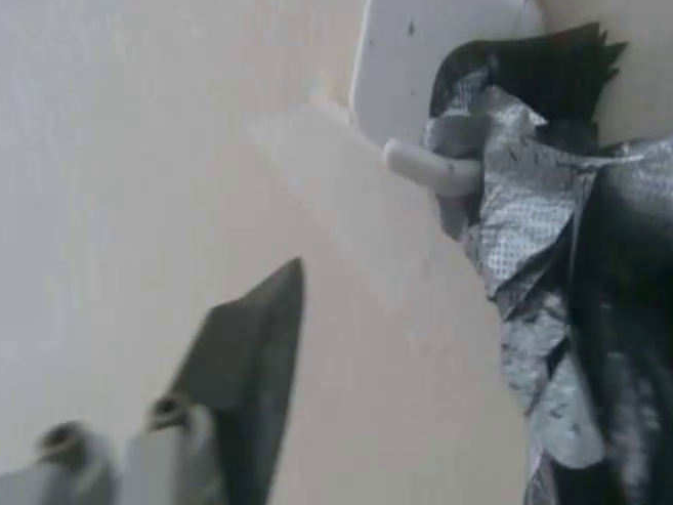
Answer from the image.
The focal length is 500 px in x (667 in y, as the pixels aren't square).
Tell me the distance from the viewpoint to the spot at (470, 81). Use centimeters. 13.9 centimeters
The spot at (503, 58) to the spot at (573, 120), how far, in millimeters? 23 millimeters
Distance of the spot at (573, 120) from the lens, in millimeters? 133 millimeters
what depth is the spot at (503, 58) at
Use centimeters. 13.5 centimeters
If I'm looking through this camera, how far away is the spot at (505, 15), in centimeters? 13.3 centimeters
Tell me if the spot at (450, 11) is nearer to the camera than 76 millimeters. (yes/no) no
